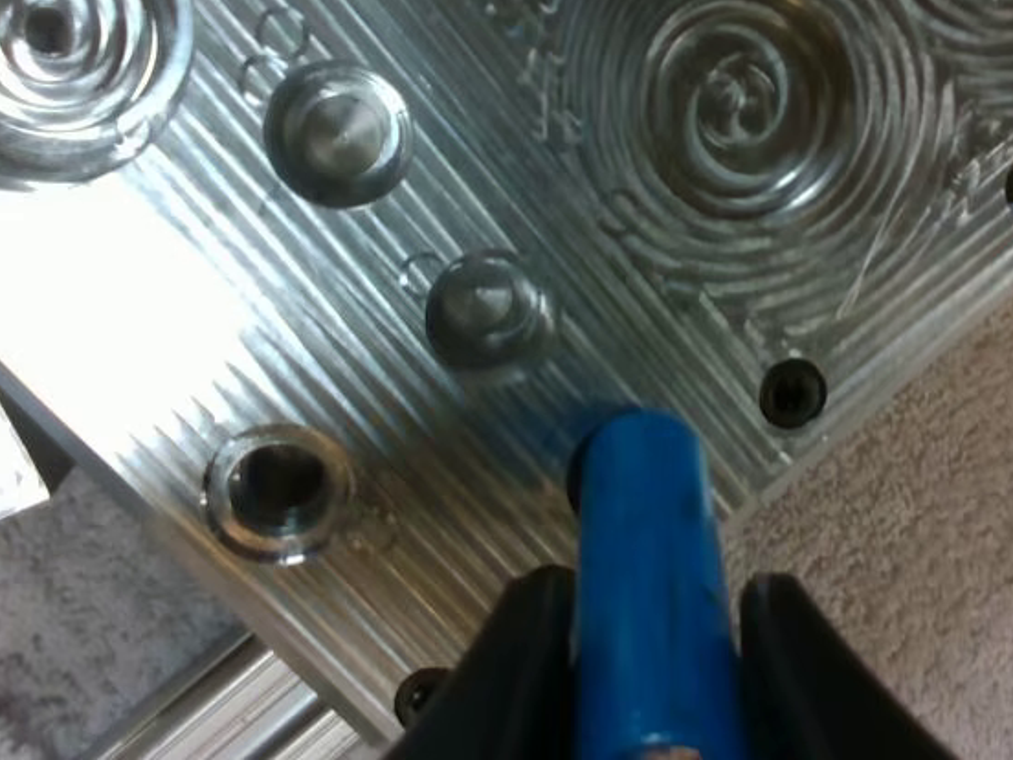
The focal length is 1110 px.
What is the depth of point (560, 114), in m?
0.149
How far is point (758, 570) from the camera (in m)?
0.231
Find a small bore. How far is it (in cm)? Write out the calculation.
Pixel: (795, 384)
Edge pixels: (793, 358), (793, 428)
Size in pixels = 428 - 358 = 70 px
Actual size ~ 1.0 cm
Distance from the camera = focal length * actual size / size in pixels = 1110 * 1.0 / 70 = 15.9 cm
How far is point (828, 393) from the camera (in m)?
0.165
